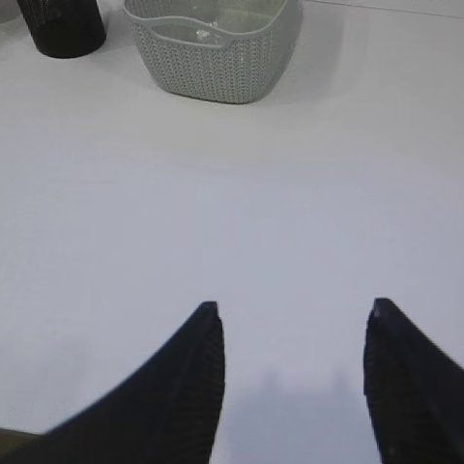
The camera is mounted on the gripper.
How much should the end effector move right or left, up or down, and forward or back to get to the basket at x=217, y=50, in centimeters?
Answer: Roughly 6.4 centimeters left, 2.9 centimeters up and 36.8 centimeters forward.
